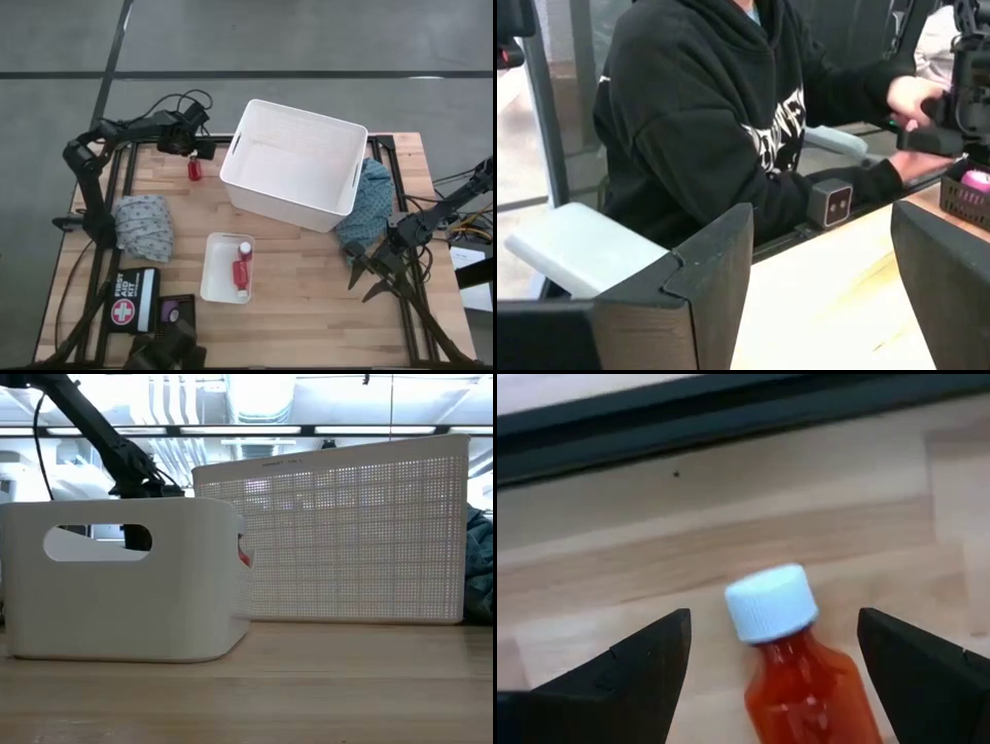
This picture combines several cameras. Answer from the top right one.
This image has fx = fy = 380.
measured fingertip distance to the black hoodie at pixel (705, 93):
13.1 inches
